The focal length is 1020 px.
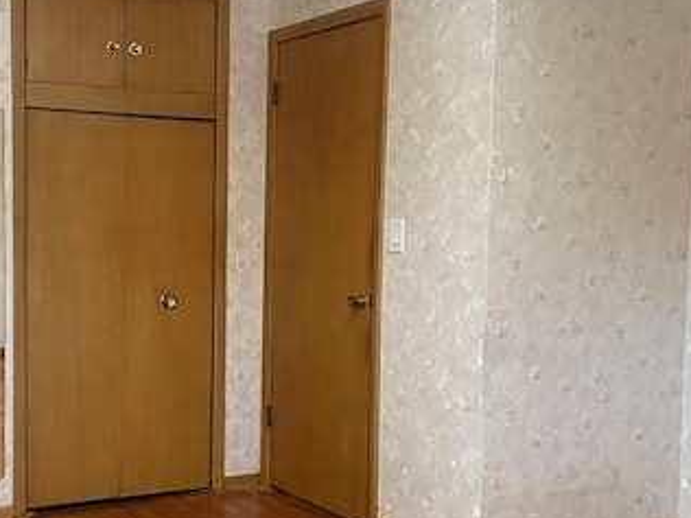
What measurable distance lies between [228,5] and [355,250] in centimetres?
132

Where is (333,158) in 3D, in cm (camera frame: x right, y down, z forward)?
(-6, -42, 437)

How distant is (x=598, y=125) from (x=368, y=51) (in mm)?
936

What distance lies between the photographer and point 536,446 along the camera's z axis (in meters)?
3.78

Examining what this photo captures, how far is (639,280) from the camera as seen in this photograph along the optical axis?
403cm

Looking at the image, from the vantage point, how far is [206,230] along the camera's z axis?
4.67 meters

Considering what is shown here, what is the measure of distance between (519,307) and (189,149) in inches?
67.8

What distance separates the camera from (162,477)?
4.58 meters

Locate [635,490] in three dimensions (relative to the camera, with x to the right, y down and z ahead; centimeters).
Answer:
(110, 89, 406)

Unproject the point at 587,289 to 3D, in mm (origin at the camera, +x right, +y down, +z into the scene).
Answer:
(874, 114, 3876)

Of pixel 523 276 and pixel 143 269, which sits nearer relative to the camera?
pixel 523 276

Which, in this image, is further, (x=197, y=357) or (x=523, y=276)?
(x=197, y=357)

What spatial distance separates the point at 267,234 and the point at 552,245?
4.98 feet

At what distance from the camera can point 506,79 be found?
362 centimetres

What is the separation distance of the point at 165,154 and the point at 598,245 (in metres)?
1.88

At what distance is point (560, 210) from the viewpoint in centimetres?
378

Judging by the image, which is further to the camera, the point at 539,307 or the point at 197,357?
the point at 197,357

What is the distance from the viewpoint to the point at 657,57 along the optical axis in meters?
4.04

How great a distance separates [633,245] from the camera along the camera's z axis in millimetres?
4000

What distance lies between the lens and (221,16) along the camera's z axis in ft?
15.3

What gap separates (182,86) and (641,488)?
254 cm
